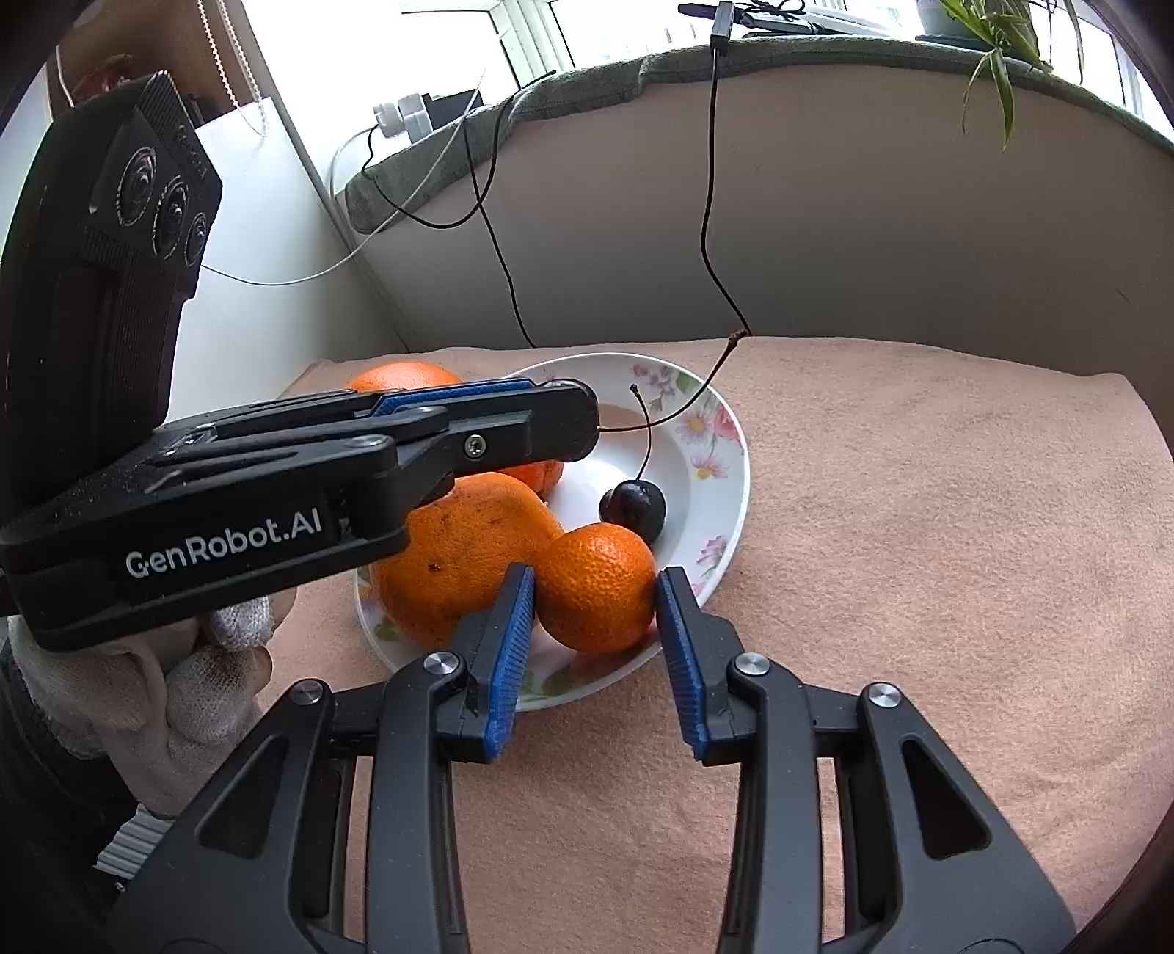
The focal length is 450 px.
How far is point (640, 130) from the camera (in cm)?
29.4
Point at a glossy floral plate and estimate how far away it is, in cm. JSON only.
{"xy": [698, 461], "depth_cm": 17.6}
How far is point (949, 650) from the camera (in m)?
0.109
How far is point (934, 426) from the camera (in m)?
0.170
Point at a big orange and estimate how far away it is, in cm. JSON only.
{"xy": [491, 521], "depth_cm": 14.0}
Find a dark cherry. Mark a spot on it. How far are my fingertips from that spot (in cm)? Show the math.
Where the fingertips would meet: at (594, 588), depth ≈ 12.9 cm
Dark cherry: at (633, 505), depth ≈ 16.6 cm
Forward = object depth − fingertip depth = 16.6 − 12.9 = 3.7 cm
Right of the fingertips ≈ 1.5 cm
Down from the fingertips ≈ -2.1 cm
Straight-line distance = √(forward² + right² + down²) = √(3.7² + 1.5² + (-2.1)²) = 4.5 cm
